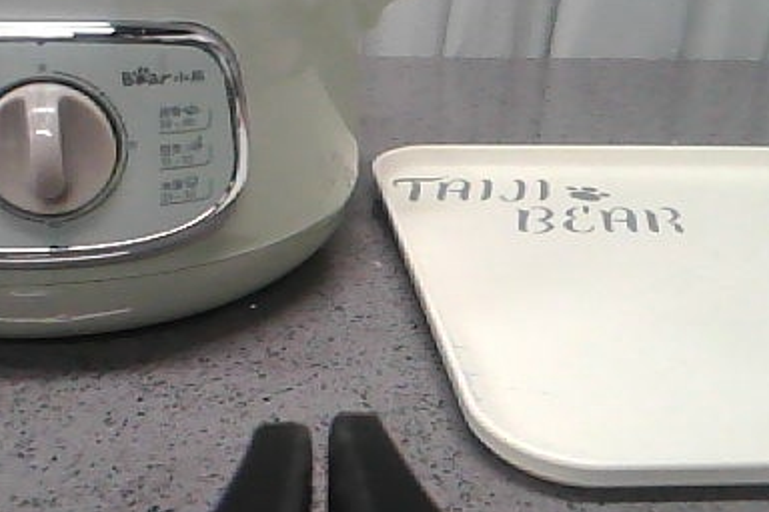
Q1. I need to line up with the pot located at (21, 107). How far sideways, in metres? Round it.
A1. 0.08 metres left.

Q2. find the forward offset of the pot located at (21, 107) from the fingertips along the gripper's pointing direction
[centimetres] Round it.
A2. The pot located at (21, 107) is 18 centimetres ahead.

